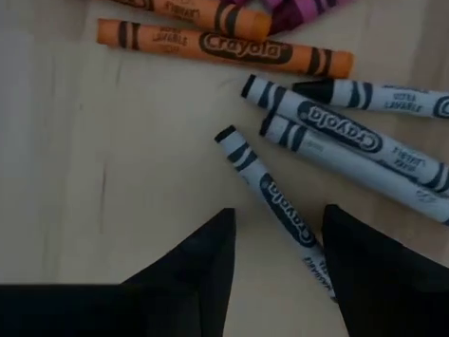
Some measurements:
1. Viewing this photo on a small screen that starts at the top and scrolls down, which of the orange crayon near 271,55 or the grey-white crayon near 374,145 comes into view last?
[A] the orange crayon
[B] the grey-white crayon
B
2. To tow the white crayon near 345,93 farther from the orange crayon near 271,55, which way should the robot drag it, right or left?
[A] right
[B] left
A
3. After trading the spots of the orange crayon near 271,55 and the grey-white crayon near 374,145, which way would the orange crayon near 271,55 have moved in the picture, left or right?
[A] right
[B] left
A
